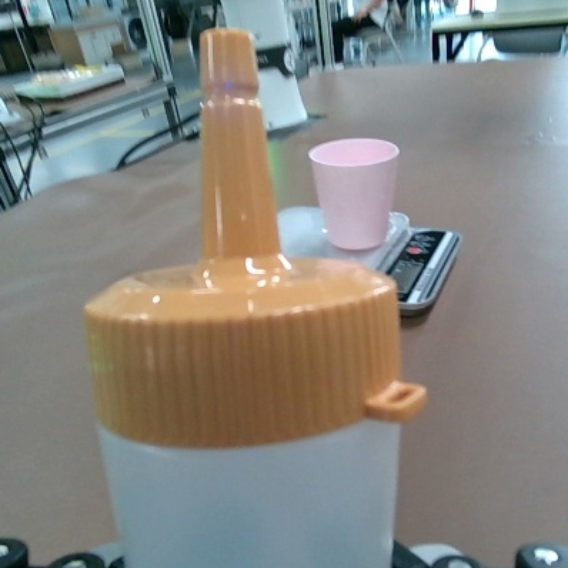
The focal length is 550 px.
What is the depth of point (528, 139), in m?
0.87
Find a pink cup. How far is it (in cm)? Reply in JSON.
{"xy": [354, 170], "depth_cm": 44.9}
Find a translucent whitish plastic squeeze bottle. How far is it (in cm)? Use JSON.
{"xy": [246, 366], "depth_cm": 7.3}
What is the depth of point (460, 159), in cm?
81.3
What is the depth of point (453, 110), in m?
1.08
